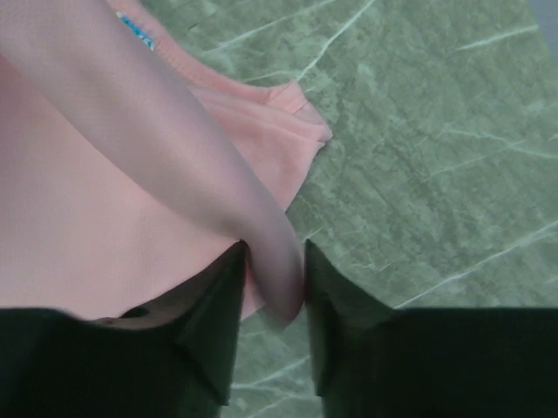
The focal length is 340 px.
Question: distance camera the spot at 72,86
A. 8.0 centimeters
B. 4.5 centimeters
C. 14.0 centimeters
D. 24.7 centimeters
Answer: C

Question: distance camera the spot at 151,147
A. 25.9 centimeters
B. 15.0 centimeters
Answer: B

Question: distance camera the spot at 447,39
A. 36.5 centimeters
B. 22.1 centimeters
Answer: B

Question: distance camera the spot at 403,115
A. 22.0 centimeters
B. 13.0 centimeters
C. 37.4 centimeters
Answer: A

